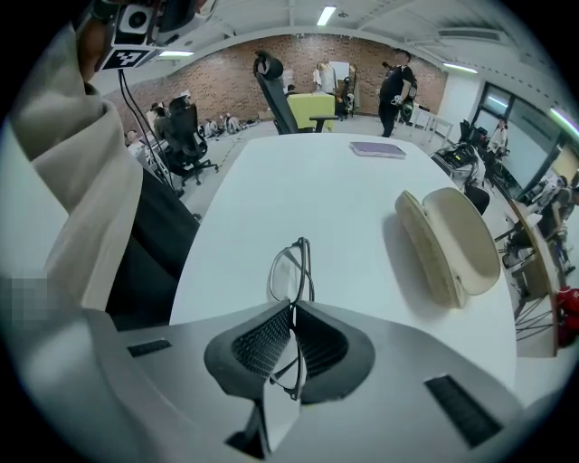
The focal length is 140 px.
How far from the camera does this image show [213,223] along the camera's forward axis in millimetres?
212

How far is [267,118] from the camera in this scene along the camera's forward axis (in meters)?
3.212

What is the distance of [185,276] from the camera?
164 millimetres

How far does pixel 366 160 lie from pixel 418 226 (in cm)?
23.5

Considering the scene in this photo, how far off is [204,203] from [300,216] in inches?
66.46

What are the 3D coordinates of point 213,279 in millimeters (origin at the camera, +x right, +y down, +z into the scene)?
(-105, 59, 161)

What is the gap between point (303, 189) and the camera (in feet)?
0.777

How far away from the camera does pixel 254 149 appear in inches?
13.99

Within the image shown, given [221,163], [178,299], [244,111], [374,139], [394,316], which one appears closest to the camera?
[394,316]

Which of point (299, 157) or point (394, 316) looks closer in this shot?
point (394, 316)

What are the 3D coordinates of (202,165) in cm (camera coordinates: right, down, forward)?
(-145.7, -112.7, 182.6)

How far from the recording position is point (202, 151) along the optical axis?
60.83 inches

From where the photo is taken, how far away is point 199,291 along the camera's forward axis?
15.2 centimetres

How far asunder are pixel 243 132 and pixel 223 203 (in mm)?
3735

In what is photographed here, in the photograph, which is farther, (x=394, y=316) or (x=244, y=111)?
(x=244, y=111)

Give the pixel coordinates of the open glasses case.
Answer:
(450, 242)

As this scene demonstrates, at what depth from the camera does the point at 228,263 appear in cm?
17.2

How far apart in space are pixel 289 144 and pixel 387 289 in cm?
41.1
